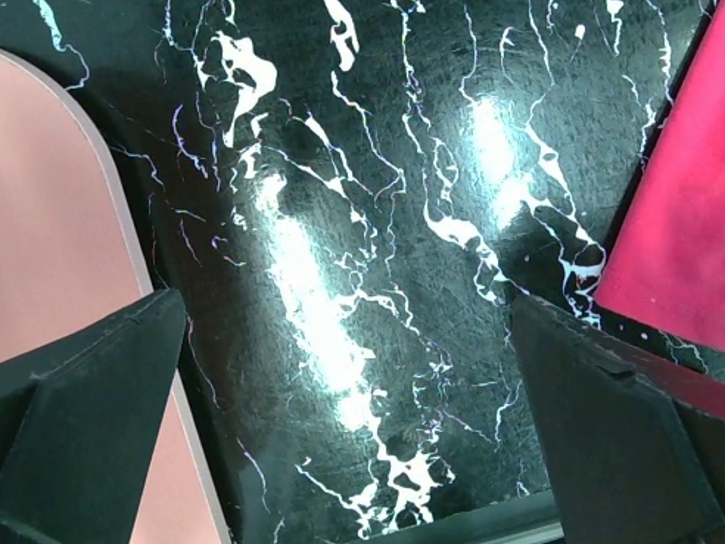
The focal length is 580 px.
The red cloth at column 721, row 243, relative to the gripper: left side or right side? Right
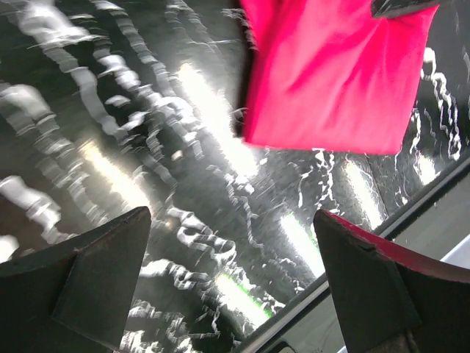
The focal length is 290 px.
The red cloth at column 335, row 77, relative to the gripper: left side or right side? Right
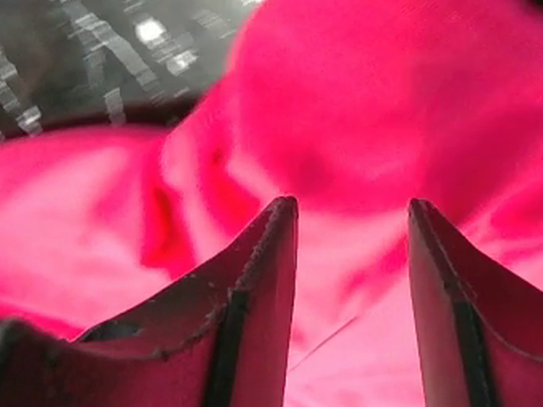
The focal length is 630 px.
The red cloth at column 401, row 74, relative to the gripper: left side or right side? Right
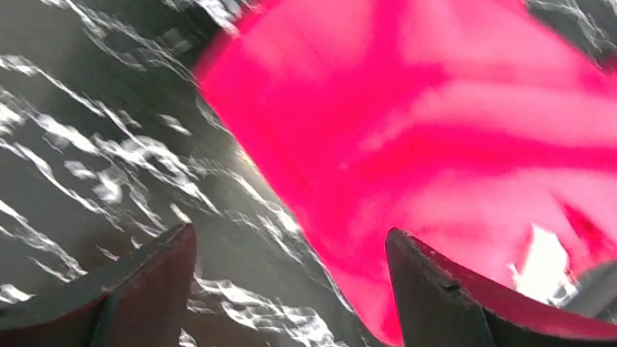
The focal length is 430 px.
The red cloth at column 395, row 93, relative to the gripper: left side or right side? Right
